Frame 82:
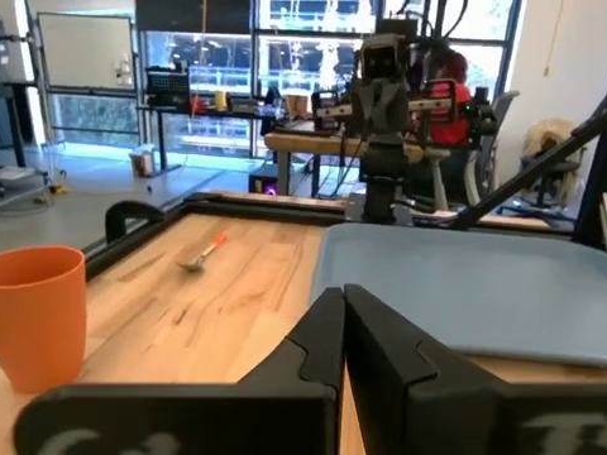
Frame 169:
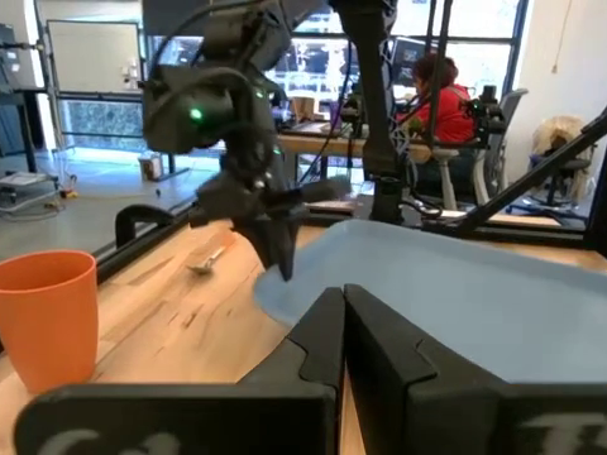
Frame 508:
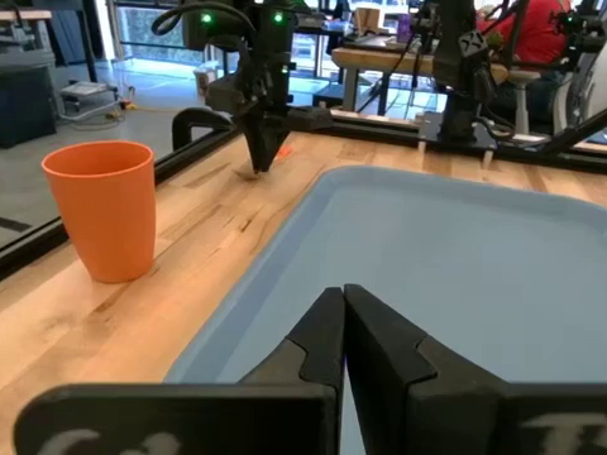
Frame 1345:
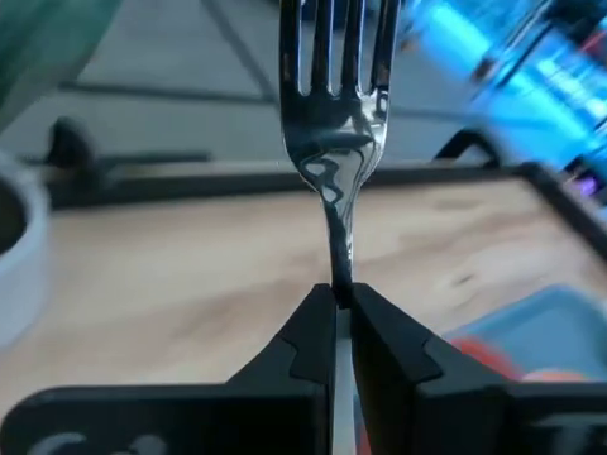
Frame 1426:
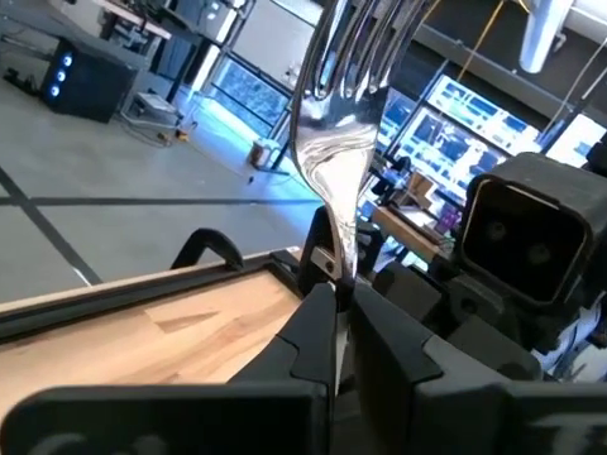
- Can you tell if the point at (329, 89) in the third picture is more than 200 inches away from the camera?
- no
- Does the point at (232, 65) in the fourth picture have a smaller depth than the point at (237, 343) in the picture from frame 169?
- no
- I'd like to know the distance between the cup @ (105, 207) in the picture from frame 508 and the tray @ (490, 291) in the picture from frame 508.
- 13.0 inches
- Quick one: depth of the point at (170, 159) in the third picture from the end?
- 22.3 inches
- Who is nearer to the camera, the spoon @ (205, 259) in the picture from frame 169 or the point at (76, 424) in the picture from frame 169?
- the point at (76, 424) in the picture from frame 169
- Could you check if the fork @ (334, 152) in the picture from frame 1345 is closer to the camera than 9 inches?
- yes
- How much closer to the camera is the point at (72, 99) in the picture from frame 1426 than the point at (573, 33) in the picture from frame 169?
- 28.5 inches
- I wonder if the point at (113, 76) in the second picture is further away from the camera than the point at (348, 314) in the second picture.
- yes
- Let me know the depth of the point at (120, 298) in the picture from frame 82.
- 19.1 inches
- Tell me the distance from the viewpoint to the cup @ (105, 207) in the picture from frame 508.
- 12.0 inches
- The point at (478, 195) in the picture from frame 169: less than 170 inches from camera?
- yes
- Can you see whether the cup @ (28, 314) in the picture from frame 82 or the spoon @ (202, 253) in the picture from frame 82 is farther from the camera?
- the spoon
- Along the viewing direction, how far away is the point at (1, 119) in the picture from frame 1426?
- 102.2 inches
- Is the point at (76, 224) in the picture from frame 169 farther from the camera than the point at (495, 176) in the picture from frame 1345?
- yes
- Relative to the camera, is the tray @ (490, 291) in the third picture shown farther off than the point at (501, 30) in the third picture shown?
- no
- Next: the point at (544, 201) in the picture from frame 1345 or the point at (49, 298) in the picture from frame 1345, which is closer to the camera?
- the point at (49, 298) in the picture from frame 1345
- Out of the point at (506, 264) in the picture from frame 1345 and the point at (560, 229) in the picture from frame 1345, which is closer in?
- the point at (506, 264) in the picture from frame 1345
